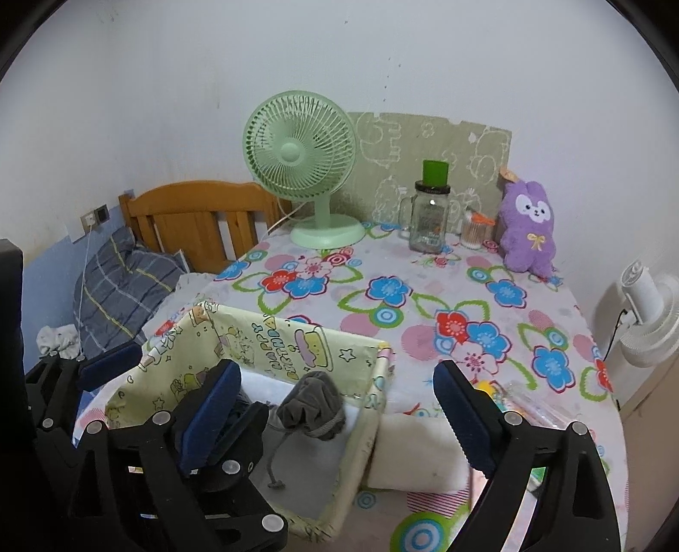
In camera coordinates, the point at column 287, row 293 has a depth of 0.43 meters.
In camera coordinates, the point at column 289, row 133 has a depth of 0.40 meters.
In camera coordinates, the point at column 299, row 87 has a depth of 0.54 meters.
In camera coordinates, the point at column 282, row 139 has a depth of 0.40 meters.
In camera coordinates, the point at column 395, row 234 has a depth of 0.61 meters.
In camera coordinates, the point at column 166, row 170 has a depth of 0.80 meters.
